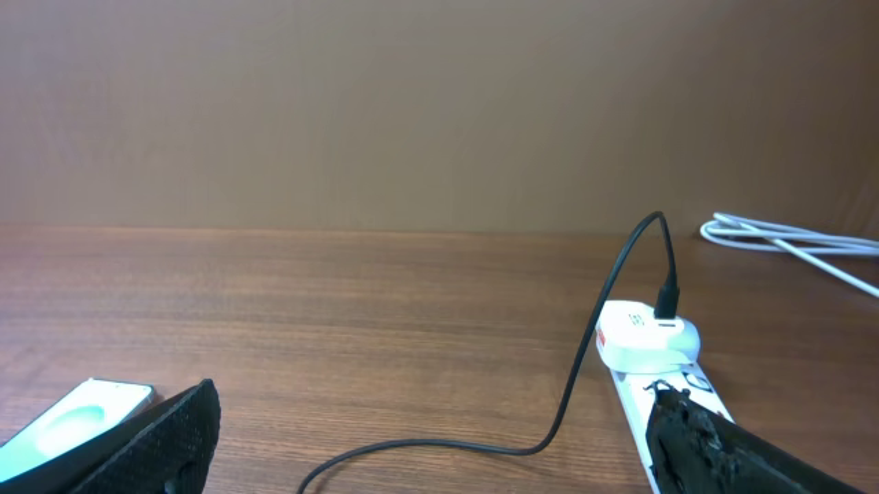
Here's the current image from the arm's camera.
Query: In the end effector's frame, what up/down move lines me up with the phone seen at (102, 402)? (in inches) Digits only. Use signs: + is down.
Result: 7.1
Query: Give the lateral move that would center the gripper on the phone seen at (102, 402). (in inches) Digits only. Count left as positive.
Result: 10.1
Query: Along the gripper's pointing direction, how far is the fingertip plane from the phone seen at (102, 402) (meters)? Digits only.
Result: 0.185
